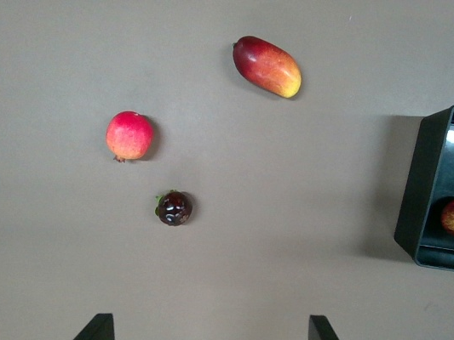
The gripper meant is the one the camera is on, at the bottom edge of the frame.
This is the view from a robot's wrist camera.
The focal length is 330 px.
Operator: if the hand moves 30 cm straight ahead, does it still fall short of the oblong red-and-yellow fruit at (260, 61)
Yes or no?
Robot: yes
Operator: if the hand moves 51 cm straight ahead, does it still fall short of the round pinkish-red fruit at (129, 132)
Yes or no?
Robot: no
Operator: Where is the oblong red-and-yellow fruit at (260, 61) left-right relative to the gripper fingers, and how far in cm? Use a full sentence.
Robot: Compared with the fingertips, the oblong red-and-yellow fruit at (260, 61) sits off to the side by 5 cm to the right.
Operator: Which side would I find the round pinkish-red fruit at (129, 132) on relative to my fingers, left or right? Use a full sentence.
Robot: Relative to the gripper, the round pinkish-red fruit at (129, 132) is on the left.
Operator: What's the end-effector-frame vertical offset between the gripper's line and the round pinkish-red fruit at (129, 132) in cm? Use a full sentence.
Robot: The vertical component of the round pinkish-red fruit at (129, 132)'s offset from the gripper axis, in the wrist image, is 15 cm up.
